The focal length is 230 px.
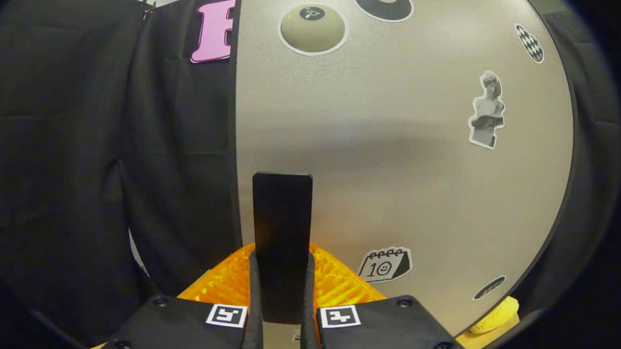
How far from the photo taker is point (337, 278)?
100 mm

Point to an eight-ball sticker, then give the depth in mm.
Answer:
(383,1), 107 mm

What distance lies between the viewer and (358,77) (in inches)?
4.82

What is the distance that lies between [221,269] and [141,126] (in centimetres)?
88.0

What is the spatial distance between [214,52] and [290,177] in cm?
84.9

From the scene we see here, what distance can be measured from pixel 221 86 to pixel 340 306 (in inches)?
32.73

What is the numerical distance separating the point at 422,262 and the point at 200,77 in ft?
2.895

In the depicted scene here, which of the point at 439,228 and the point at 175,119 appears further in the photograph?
the point at 175,119

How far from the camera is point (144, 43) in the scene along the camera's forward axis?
1.970ft

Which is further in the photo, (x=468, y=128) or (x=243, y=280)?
(x=468, y=128)

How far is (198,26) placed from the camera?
0.637m

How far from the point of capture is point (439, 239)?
0.146m

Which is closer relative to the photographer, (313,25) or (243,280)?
(243,280)

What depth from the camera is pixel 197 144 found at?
0.724 metres

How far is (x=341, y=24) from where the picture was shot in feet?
0.376

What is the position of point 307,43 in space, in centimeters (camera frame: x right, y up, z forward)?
(0.0, 9.3, 11.9)

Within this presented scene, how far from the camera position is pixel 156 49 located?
621 millimetres

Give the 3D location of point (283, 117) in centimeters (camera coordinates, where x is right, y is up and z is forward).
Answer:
(-1.6, 3.9, 13.0)
